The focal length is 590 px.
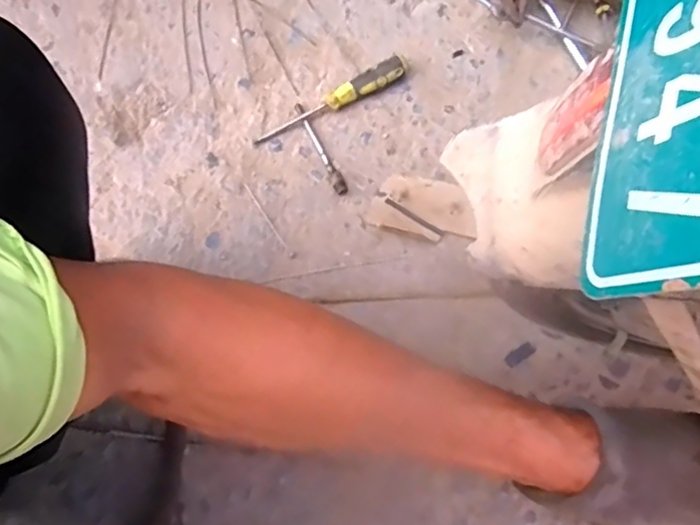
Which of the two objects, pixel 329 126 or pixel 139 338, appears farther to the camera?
pixel 329 126

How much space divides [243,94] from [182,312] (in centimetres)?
47.4

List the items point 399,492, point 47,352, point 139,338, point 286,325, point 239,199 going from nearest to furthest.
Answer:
point 47,352
point 139,338
point 286,325
point 399,492
point 239,199

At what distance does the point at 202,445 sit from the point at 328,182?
314 mm

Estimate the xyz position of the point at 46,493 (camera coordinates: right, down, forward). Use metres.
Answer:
(-0.306, 0.234, 0.597)

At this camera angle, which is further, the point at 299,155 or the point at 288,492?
the point at 299,155

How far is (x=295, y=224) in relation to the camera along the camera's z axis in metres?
0.669

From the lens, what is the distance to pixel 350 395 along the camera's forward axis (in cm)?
30.6

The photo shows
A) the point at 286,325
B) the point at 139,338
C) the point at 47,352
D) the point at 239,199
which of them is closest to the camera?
the point at 47,352

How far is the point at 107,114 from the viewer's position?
2.307ft

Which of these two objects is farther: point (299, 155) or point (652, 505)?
point (299, 155)

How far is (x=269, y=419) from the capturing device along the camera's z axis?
0.313 meters

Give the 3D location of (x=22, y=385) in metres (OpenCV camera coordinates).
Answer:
(-0.117, 0.044, 0.210)

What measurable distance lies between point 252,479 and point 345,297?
21.1 centimetres

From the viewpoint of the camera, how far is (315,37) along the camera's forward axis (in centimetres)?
72.7

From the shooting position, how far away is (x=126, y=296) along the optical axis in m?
0.286

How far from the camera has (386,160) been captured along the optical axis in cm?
68.8

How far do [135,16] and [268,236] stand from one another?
334mm

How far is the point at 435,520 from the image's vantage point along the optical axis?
1.919 ft

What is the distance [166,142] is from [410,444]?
50.6cm

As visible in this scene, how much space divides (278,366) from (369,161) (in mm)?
428

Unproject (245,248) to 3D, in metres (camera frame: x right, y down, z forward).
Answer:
(-0.118, -0.015, 0.664)

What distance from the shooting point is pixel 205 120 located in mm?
698
